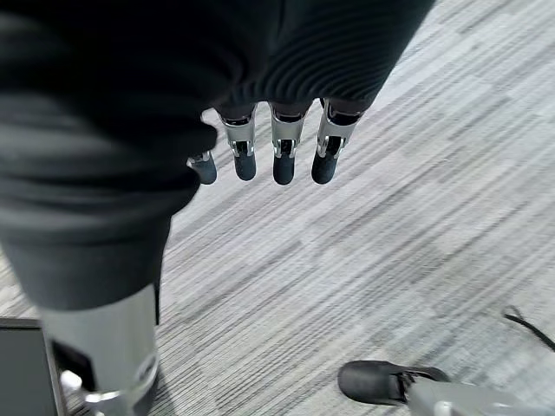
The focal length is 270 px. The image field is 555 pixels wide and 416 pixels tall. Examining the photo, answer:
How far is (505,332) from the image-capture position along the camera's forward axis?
46.9 cm

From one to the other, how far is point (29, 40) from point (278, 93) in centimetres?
6.8

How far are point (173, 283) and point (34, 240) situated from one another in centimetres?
61.1

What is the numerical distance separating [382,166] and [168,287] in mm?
549

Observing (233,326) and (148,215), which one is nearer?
(148,215)

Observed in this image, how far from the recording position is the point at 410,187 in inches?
22.79

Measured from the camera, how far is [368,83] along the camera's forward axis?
0.092 m

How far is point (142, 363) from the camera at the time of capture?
0.074m

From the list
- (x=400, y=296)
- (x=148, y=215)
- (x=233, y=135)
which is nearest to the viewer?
(x=148, y=215)

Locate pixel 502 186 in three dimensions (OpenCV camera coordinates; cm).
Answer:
(47.9, -7.2, 54.4)

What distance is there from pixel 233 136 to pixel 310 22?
0.094 metres

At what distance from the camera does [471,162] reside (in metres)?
0.571

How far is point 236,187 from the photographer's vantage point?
65.3 centimetres

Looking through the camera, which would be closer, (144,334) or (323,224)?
(144,334)

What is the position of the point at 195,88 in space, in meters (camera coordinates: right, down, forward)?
(-0.014, -0.027, 0.056)

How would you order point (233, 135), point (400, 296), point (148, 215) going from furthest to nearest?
1. point (400, 296)
2. point (233, 135)
3. point (148, 215)

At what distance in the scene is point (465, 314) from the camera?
491 millimetres

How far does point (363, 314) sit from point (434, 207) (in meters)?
0.260

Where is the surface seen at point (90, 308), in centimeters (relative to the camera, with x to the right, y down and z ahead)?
(-3.7, 1.9, 6.0)

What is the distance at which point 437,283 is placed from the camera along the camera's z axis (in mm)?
513

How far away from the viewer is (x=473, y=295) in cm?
49.7

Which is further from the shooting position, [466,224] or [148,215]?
[466,224]

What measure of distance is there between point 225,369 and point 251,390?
0.062 meters
